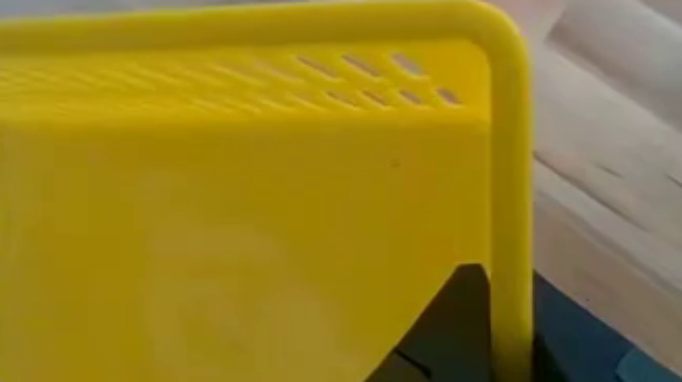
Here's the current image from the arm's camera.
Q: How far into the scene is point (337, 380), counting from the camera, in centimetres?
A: The camera is 16.1 cm from point (337, 380).
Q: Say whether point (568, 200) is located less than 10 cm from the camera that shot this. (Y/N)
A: N.
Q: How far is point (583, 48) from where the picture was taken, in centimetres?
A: It's about 27.2 cm away.
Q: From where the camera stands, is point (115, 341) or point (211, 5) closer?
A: Point (115, 341), by the look of it.
